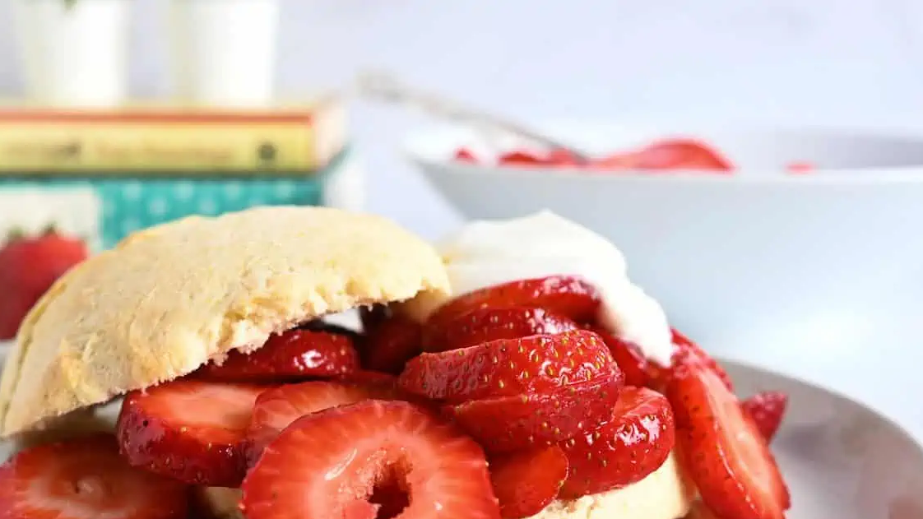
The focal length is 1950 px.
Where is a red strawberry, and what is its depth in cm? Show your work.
Location: (353, 487)
Edge pixels: (243, 484), (498, 514)
Apparent span = sqrt((498 - 243)^2 + (514 - 484)^2) = 257 px
Physical span ≈ 3.6 cm
Depth = focal length * physical span / apparent span = 1950 * 3.6 / 257 = 27.3 cm
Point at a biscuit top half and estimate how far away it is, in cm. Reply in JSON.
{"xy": [200, 303], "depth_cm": 30.4}
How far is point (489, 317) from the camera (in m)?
0.311
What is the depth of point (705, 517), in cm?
32.3
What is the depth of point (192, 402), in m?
0.306
